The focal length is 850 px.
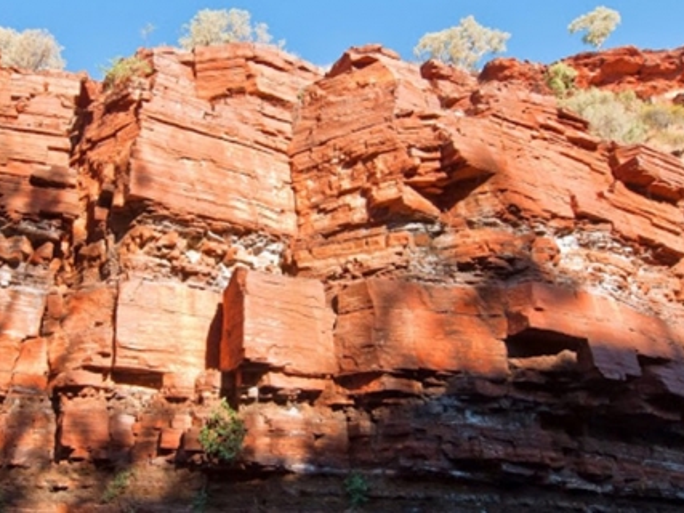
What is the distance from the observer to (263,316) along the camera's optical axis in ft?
39.9

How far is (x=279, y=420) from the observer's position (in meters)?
11.6

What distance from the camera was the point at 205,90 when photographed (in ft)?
53.5

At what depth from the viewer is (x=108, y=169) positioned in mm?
13980

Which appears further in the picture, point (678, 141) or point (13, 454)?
point (678, 141)

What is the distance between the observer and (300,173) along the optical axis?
15680 millimetres

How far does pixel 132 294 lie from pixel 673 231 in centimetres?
1050

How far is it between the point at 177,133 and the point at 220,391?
4.79 meters

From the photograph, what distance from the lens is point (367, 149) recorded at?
587 inches

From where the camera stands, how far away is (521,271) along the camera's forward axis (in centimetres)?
1373

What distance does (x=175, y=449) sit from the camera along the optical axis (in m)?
11.5

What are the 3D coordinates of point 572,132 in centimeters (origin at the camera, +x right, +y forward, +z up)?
(442, 1677, 240)

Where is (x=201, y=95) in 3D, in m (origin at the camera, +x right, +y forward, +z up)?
(-2.73, 16.21, 3.12)

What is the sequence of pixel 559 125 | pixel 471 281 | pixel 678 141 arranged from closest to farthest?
pixel 471 281 → pixel 559 125 → pixel 678 141

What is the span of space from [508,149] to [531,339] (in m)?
3.87

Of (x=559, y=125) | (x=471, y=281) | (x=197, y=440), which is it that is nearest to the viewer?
(x=197, y=440)

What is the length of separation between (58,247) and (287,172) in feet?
14.4

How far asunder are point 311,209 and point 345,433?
4731mm

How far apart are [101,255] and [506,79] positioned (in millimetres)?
20314

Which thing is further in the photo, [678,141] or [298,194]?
[678,141]

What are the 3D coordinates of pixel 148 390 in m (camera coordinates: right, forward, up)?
(-2.84, 12.18, -1.96)

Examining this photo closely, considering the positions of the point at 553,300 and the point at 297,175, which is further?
the point at 297,175

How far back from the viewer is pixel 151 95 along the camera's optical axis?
1473 cm
